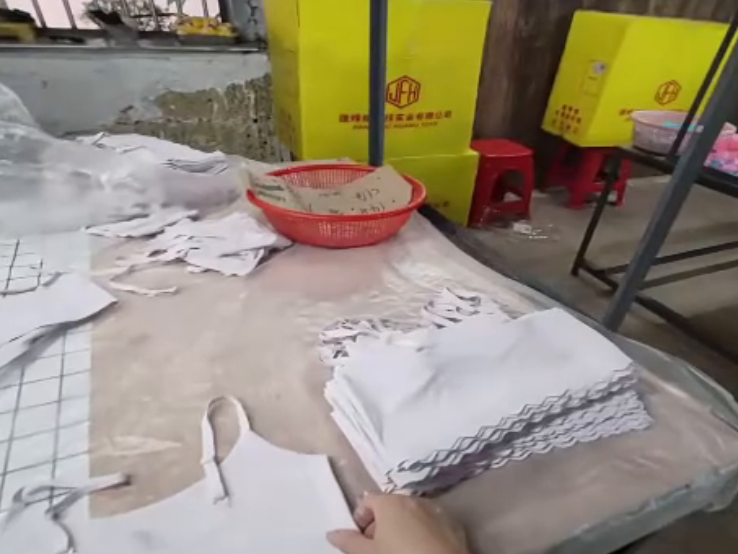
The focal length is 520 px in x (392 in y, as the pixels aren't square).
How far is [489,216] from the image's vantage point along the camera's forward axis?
2360 millimetres

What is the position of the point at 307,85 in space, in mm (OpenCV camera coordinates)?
(-194, -834, 1727)

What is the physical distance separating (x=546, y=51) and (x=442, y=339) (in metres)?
2.387

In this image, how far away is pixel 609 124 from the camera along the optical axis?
7.361 feet

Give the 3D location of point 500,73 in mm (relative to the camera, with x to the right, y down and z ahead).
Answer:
(597, -1219, 2286)

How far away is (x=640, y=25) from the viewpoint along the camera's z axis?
205.4cm

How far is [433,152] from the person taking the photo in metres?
1.976

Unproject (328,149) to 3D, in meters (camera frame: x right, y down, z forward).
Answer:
(-0.134, -0.588, 1.816)

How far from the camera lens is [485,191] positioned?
91.76 inches

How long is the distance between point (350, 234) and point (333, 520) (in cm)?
58.5

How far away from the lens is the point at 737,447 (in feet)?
1.641

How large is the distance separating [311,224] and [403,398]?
483 millimetres

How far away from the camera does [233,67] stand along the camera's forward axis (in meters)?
2.009

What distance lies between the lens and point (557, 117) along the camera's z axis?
240.2 centimetres

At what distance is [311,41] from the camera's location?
5.351 feet

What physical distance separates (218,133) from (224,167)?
1.205 m

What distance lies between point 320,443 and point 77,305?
17.43 inches

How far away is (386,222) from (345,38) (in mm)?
1150
